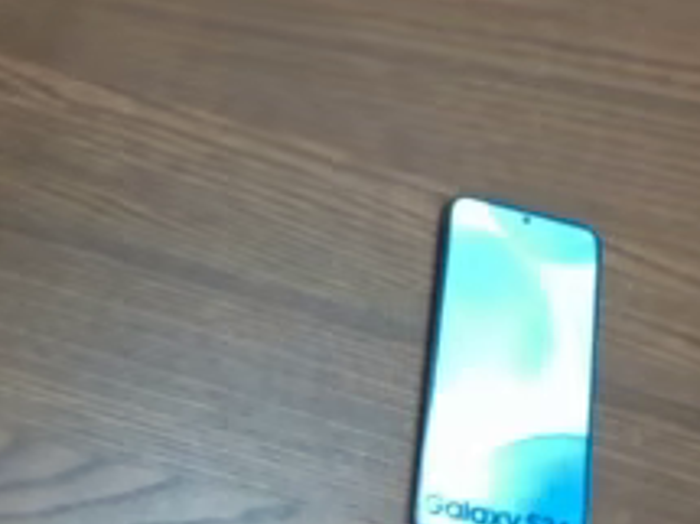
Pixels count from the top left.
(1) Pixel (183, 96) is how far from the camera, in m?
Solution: roughly 0.475 meters
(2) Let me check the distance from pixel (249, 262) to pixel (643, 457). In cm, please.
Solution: roughly 19.5 centimeters
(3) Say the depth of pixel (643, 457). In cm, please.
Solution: roughly 47.9 centimeters
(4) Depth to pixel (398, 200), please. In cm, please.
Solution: roughly 49.0 centimeters
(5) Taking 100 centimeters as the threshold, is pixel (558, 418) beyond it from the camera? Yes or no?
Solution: no
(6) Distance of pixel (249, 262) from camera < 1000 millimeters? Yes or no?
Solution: yes
